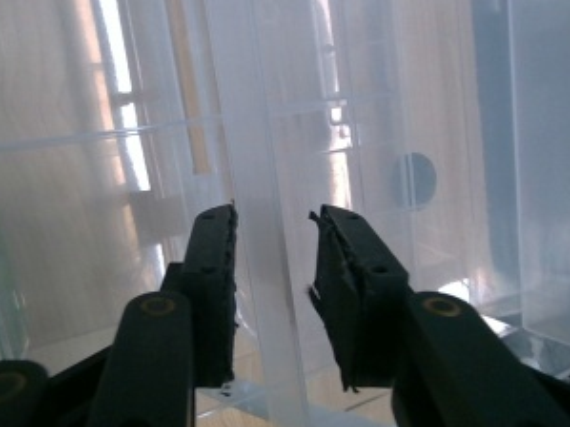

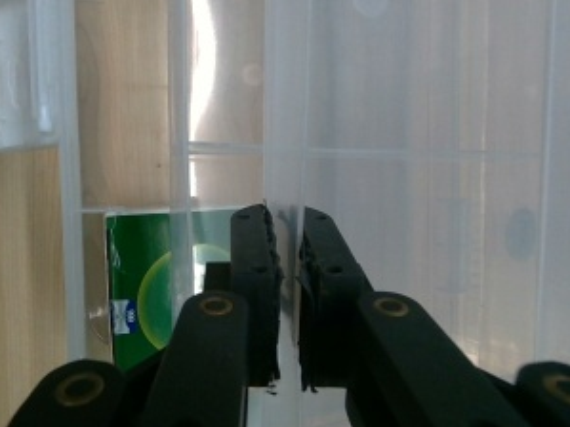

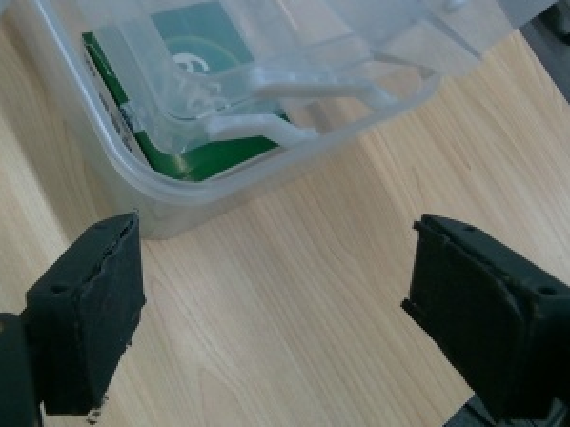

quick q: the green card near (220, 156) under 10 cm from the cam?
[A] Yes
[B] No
[B]
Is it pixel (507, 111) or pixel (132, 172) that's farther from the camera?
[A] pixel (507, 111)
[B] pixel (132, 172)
[A]
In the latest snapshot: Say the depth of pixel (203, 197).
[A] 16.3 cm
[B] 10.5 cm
[A]
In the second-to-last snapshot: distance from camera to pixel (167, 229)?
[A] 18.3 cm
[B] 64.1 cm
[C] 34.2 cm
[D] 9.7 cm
[A]
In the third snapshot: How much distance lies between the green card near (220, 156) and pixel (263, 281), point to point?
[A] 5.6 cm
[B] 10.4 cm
[B]
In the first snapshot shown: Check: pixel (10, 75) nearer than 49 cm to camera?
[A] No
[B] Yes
[B]
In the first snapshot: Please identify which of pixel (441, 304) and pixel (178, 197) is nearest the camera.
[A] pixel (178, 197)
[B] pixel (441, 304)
[B]
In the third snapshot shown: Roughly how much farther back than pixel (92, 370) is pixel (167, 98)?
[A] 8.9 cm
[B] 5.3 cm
[A]
